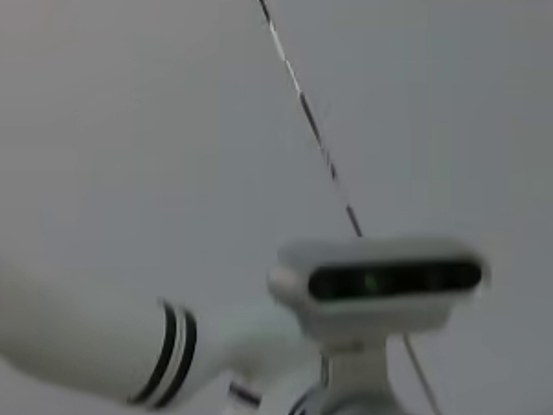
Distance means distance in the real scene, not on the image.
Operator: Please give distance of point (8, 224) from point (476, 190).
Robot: around 0.371 m
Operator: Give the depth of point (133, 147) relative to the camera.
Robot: around 0.895 m
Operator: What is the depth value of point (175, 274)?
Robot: around 0.905 m
